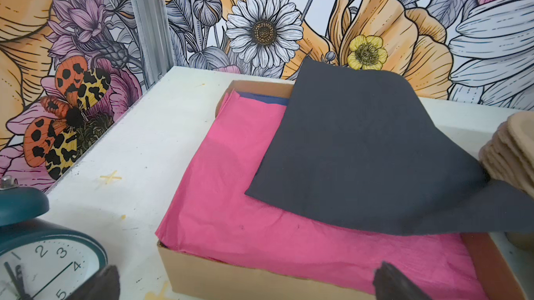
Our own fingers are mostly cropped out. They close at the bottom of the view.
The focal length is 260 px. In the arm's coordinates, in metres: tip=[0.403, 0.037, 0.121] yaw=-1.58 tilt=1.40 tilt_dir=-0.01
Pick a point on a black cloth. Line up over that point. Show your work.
Black cloth: at (362, 167)
Going straight down, the gripper lands: below the image
Gap right in the image ~ 0.101 m
Gap up in the image ~ 0.119 m
Image right, in the arm's axes = (cos(yaw), sin(yaw)) = (cos(-1.58), sin(-1.58)) = (-0.009, -1.000)
Image up, in the arm's axes = (-sin(yaw), cos(yaw)) = (1.000, -0.009)
Move = gap right * image right + gap up * image up = 0.101 * (-0.009, -1.000) + 0.119 * (1.000, -0.009) = (0.118, -0.102) m
Target = tip + move = (0.403, 0.037) + (0.118, -0.102) = (0.521, -0.065) m
Length of the move = sqrt(0.118**2 + (-0.102)**2) = 0.156 m
Lined up before the move (within 0.02 m)? 0.156 >= 0.02, so no
